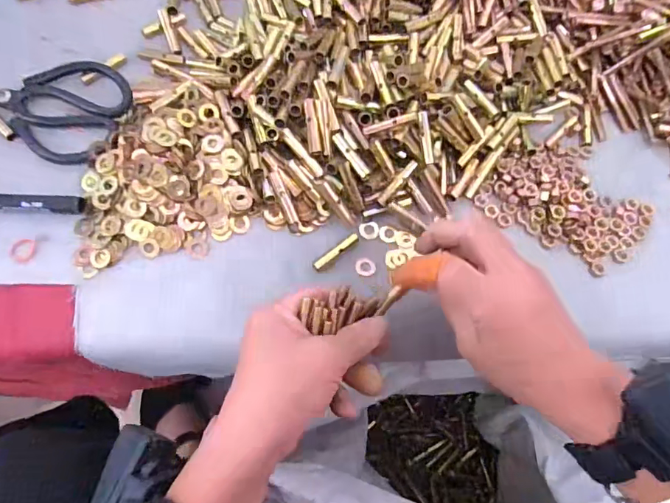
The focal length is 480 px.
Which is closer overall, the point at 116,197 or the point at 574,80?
the point at 116,197

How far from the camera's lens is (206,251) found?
0.380 meters

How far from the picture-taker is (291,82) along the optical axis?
38.7cm

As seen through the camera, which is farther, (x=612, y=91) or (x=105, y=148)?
(x=612, y=91)

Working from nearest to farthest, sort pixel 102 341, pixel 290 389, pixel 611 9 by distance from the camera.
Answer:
1. pixel 290 389
2. pixel 102 341
3. pixel 611 9

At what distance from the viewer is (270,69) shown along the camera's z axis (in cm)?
40.1

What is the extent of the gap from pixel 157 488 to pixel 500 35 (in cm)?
46.3

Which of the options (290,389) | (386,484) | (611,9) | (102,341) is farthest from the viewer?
(386,484)

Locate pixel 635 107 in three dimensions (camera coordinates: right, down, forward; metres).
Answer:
(0.276, -0.132, 0.444)

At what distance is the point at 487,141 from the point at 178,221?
0.864 ft

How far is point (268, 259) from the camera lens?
383 mm

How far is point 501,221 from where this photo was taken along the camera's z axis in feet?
1.334

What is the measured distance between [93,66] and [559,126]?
0.412 meters

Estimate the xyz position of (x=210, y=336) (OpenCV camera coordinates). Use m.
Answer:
(-0.095, 0.065, 0.369)

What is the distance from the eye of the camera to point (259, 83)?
40.0 centimetres

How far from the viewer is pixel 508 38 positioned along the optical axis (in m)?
0.457

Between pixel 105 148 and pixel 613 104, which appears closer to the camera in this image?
pixel 105 148

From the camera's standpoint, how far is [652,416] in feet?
0.817

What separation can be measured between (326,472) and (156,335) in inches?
7.00

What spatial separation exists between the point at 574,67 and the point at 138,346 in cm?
44.8

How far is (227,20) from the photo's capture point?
0.455 meters

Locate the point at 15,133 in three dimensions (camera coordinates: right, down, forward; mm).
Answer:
(-262, -97, 399)

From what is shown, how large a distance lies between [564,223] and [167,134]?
1.077 feet
